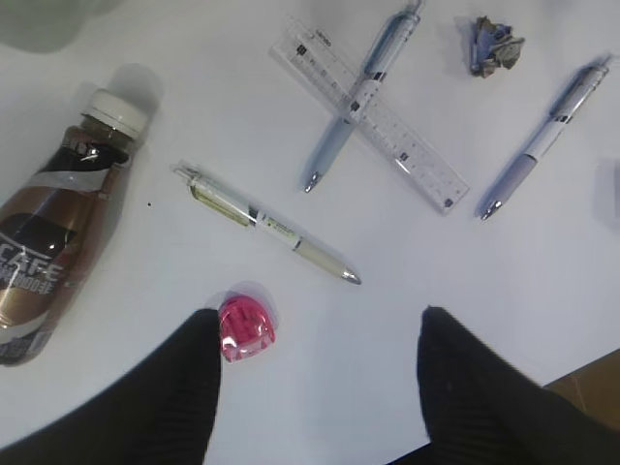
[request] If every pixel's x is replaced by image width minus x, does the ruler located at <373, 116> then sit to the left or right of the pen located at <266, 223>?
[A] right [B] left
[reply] [B]
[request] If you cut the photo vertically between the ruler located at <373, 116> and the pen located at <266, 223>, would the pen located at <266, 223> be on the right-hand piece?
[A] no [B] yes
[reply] [A]
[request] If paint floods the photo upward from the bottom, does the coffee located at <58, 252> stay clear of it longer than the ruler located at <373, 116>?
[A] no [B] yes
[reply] [A]
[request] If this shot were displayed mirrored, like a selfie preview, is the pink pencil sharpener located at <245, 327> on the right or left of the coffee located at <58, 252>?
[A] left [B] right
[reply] [A]
